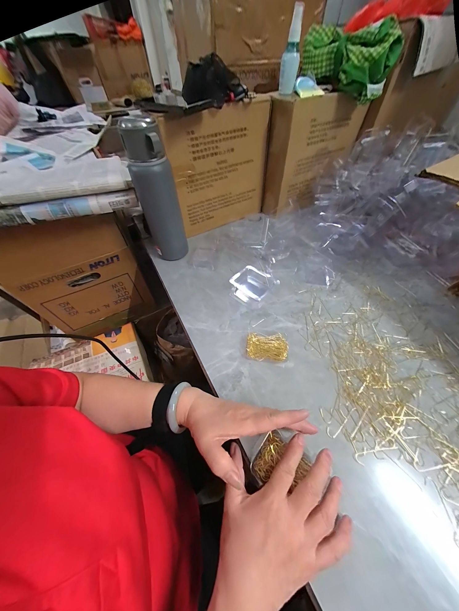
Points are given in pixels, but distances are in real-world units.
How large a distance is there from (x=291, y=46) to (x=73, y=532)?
2.676ft

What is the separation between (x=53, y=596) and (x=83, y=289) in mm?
648

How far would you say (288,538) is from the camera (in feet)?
0.65

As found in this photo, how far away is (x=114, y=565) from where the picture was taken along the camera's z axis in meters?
0.17

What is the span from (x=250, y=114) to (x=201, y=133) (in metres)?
0.13

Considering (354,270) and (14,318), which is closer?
(354,270)

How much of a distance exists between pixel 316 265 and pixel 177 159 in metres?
0.41

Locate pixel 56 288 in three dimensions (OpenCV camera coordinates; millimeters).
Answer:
(-504, -51, 580)

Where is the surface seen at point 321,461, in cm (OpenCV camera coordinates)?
(10.9, 18.6, 23.6)

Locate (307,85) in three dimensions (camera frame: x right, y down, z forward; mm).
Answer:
(184, -516, 467)

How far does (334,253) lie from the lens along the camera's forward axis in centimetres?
50.5

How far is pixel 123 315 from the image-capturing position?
0.78 m

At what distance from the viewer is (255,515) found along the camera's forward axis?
211 mm

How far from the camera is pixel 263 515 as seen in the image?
20.8cm

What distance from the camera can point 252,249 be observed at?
0.53 metres

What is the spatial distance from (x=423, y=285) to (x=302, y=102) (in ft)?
1.64

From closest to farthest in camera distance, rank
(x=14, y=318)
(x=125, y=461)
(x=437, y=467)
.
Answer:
(x=125, y=461) < (x=437, y=467) < (x=14, y=318)

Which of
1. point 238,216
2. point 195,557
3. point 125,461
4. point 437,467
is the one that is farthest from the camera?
point 238,216

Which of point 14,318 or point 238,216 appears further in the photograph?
point 14,318

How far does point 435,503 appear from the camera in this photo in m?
0.24

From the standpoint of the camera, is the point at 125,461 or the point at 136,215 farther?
the point at 136,215

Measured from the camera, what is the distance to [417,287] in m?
0.46

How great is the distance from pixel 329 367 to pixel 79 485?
1.168ft
